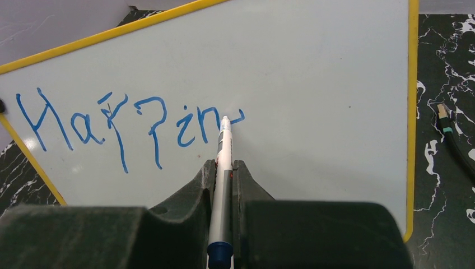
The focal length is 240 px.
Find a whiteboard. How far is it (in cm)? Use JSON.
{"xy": [294, 67], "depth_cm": 18.2}
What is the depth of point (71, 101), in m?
0.204
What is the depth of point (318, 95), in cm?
18.9
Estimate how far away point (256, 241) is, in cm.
3.1
